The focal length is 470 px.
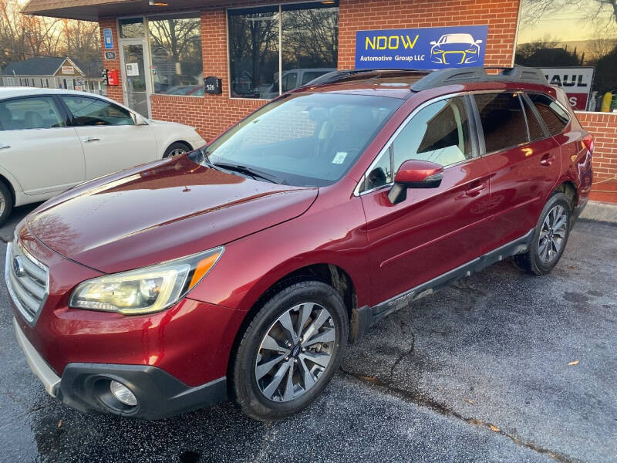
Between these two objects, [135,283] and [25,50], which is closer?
[135,283]

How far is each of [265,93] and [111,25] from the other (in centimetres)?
517

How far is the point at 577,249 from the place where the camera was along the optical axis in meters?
5.34

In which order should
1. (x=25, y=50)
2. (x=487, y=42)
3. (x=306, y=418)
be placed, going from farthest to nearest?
(x=25, y=50), (x=487, y=42), (x=306, y=418)

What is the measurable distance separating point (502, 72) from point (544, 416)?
2775 mm

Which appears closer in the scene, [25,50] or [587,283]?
[587,283]

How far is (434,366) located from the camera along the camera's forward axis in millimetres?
3115

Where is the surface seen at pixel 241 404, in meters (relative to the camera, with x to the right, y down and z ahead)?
(-0.33, 0.86, 2.37)

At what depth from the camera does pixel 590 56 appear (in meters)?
7.40

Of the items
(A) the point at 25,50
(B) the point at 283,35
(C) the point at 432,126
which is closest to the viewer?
(C) the point at 432,126

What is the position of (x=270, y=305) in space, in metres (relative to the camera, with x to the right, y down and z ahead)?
(-0.19, 0.37, 2.33)

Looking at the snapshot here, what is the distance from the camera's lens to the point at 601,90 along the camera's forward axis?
24.1 ft

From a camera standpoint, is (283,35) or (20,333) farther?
(283,35)

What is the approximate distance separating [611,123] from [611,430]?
5.73 meters

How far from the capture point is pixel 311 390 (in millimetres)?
2660

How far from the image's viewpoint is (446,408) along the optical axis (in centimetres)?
271

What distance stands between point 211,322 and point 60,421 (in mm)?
1201

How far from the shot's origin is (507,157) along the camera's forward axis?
3.70m

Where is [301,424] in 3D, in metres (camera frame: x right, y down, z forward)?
(-0.04, 1.05, 2.59)

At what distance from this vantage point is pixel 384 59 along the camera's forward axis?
26.8ft

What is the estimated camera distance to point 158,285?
207 centimetres

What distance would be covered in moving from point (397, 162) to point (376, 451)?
5.41 feet

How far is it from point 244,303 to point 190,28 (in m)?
9.98
